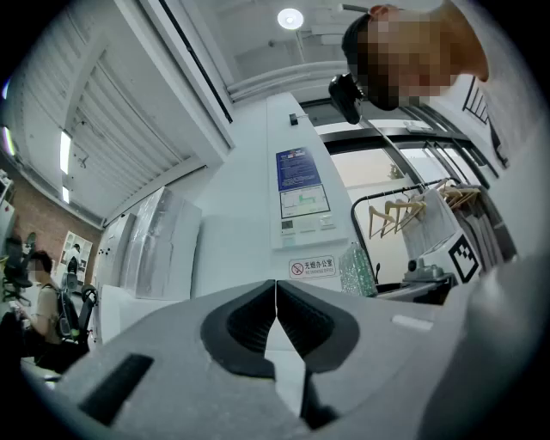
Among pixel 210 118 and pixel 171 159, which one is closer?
pixel 210 118

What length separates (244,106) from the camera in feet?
7.720

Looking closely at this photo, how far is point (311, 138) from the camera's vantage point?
1.106m

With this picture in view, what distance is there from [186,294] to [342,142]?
2138 mm

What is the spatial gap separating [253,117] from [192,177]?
139.8cm

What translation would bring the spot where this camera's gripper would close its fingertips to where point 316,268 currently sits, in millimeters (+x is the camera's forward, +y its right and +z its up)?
(533, 214, -218)

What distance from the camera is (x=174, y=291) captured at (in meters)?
0.579

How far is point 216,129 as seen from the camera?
4.077 feet

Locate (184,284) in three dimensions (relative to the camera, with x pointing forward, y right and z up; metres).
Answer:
(0.663, -0.564, -0.417)

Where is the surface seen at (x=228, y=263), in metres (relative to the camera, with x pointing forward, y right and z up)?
(0.791, -0.302, -0.299)

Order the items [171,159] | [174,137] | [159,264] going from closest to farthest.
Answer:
[159,264] → [174,137] → [171,159]

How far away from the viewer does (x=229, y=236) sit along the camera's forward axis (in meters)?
0.881

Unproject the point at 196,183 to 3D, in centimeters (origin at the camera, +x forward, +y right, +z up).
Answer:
(135.5, -91.2, 39.7)

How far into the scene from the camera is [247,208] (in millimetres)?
954

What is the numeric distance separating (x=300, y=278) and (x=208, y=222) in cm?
82.2

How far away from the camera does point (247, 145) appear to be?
1396 mm

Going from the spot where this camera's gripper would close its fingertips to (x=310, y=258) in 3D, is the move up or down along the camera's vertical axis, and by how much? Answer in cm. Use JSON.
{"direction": "down", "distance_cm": 16.9}

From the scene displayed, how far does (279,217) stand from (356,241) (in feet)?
1.499

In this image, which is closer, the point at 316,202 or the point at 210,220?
the point at 316,202

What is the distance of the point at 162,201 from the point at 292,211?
0.812 m

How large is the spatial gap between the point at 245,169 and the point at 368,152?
57.65 inches

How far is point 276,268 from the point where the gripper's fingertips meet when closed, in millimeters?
636

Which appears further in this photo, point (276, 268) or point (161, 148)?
point (161, 148)

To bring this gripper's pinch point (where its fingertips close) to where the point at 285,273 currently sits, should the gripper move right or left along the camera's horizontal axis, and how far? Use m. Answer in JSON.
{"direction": "right", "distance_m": 0.052}

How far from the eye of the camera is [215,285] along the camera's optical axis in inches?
28.94

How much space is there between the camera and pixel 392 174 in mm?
1057

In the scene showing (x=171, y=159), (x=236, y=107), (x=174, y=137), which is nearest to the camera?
(x=174, y=137)
